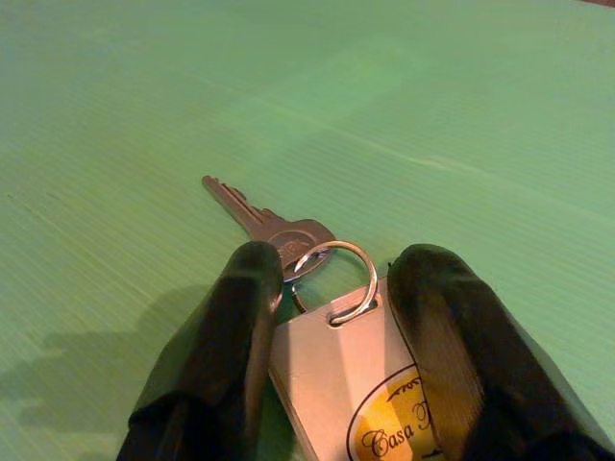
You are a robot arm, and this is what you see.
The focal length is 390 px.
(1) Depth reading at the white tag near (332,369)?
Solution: ~9.3 centimeters
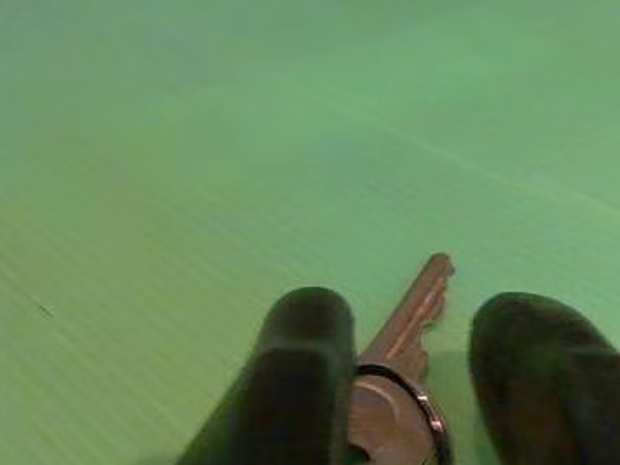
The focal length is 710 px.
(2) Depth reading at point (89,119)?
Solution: ~21.6 centimeters
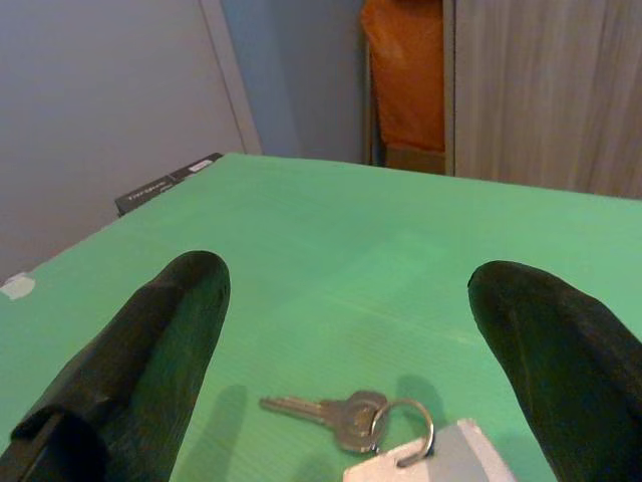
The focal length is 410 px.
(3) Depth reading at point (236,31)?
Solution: ~75.1 centimeters
